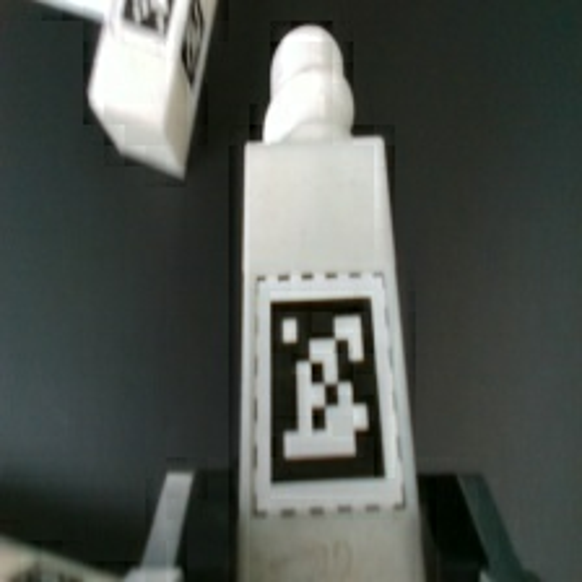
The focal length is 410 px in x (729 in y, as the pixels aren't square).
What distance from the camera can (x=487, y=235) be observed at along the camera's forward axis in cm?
19.3

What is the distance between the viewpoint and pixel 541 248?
0.193 meters

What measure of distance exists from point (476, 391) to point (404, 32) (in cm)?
10.3

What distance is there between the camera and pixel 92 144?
0.200 meters

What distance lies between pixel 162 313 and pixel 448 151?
0.141m

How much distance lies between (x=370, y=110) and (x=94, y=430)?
15.1 centimetres

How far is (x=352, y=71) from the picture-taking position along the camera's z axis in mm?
203

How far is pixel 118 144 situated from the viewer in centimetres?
19.5

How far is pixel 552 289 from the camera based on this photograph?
190mm

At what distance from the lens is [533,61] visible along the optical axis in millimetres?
206

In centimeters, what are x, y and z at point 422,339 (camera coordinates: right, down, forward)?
(5.7, 1.3, 18.6)

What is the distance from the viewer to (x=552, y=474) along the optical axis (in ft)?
0.587

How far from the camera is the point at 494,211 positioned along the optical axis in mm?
195

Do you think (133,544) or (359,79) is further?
(359,79)

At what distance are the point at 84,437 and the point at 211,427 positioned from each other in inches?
2.18

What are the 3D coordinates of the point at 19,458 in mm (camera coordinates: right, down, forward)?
(-120, 42, 178)

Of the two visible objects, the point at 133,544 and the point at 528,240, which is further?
the point at 528,240

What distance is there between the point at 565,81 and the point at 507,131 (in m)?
0.035

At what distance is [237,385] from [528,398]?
0.129 m

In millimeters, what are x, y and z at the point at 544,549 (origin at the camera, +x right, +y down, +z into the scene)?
(106, 63, 174)
